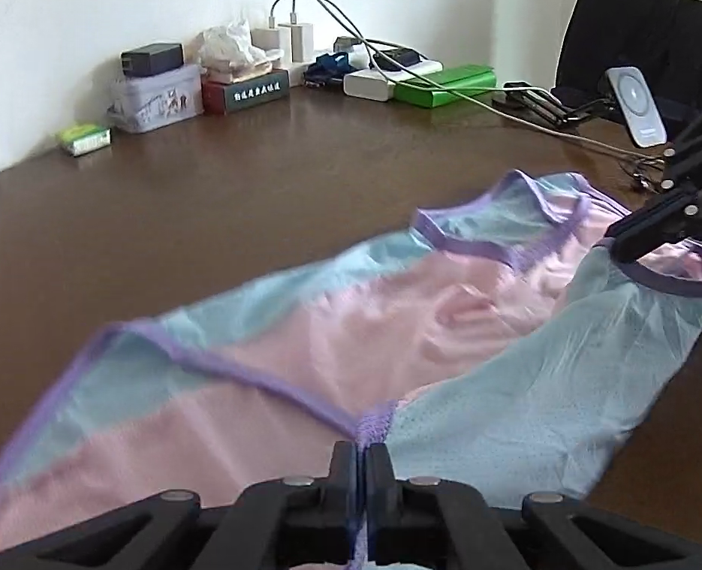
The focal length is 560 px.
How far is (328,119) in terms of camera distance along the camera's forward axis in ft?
2.07

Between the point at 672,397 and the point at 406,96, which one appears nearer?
the point at 672,397

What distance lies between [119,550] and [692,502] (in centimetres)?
24.1

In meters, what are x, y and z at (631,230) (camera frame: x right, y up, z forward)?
(0.158, 0.032, 0.289)

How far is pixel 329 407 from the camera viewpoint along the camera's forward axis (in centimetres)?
26.0

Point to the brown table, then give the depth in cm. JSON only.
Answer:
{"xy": [78, 230], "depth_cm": 42.5}

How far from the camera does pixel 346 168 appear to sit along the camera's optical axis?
1.662 ft

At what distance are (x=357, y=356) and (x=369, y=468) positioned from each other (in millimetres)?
171

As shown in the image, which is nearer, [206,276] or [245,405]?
[245,405]

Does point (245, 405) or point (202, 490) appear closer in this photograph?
point (202, 490)

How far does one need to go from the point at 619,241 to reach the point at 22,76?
2.105 feet

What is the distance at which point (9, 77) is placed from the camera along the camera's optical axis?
0.54m

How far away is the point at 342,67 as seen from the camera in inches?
28.56

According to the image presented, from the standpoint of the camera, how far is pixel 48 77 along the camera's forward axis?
0.58 meters

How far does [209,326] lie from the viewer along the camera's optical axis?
1.021ft

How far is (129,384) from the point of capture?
0.897 feet

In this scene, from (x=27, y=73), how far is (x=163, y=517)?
66.2 cm

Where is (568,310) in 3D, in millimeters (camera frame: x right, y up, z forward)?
(117, -13, 287)

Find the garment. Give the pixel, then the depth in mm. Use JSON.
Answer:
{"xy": [363, 328], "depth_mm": 305}
